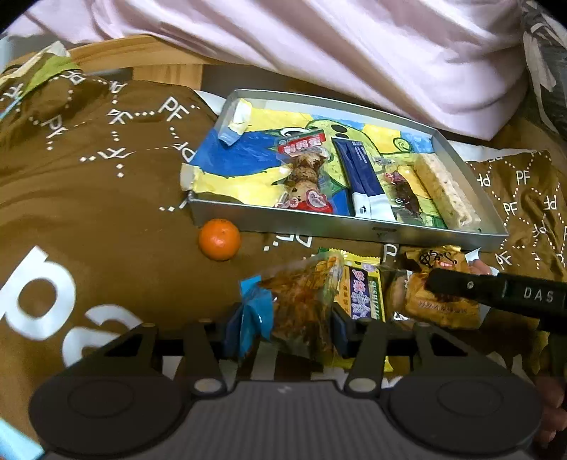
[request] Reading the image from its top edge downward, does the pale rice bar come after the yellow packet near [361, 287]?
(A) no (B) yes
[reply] (A)
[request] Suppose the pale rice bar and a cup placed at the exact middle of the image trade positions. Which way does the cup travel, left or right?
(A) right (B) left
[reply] (A)
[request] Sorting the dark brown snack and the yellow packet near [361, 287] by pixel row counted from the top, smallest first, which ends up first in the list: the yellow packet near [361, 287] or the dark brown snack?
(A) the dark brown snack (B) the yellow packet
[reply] (A)
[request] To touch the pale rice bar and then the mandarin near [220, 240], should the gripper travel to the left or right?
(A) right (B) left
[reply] (B)
